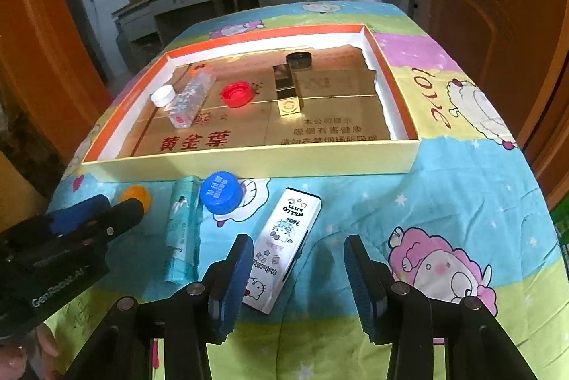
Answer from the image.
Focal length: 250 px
open gripper how much for the blue cap, in metres? Leave out the unit. -> 0.029
Distance from the cartoon-print cloth at [460, 226] to the blue cap at [221, 190], in metres? Leave out the unit. -> 0.165
Looking at this photo, what's the depth of the cartoon-print cloth, in metres? Leave out the unit. -> 0.140
